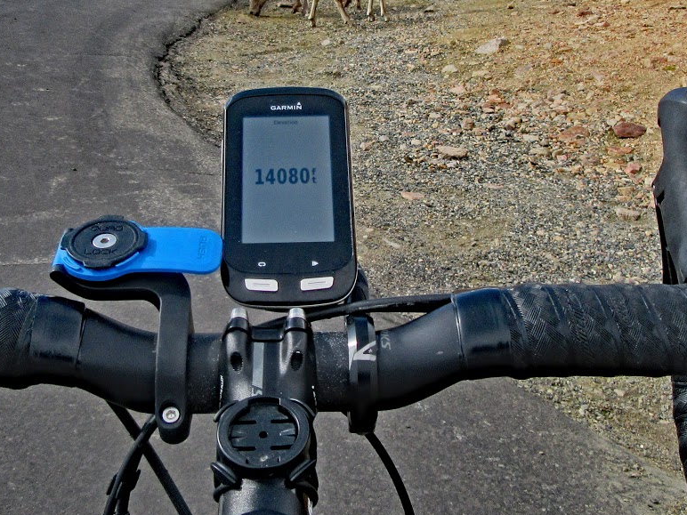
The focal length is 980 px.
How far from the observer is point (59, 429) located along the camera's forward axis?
3632mm

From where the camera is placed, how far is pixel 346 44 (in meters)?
10.7

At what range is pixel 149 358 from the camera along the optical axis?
1217 mm

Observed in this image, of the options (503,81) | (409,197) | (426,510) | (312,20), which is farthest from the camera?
(312,20)

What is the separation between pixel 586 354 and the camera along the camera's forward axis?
1164mm

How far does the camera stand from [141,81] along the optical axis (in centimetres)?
861

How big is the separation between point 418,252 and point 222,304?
130 centimetres

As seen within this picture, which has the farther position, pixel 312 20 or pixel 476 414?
pixel 312 20

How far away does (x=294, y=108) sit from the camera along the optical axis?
144 cm

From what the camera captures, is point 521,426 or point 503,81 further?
point 503,81

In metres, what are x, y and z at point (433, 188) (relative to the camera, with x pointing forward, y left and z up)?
(6.38, -0.59, 0.46)

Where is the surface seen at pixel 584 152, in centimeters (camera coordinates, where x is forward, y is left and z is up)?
(698, -171, 75)

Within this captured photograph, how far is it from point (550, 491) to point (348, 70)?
6.70m

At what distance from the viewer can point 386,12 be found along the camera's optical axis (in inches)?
468

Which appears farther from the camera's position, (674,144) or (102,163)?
(102,163)

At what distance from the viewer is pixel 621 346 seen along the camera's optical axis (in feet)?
3.82

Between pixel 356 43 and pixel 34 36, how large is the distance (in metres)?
3.44

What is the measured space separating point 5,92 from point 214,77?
2.07 meters

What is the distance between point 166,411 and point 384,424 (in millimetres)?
2560

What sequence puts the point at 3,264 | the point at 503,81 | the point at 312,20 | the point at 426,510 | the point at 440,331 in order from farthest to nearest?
the point at 312,20, the point at 503,81, the point at 3,264, the point at 426,510, the point at 440,331

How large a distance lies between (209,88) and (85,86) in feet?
3.74

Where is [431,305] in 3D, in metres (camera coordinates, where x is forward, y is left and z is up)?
(1.33, -0.12, -0.06)

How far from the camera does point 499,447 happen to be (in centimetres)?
358
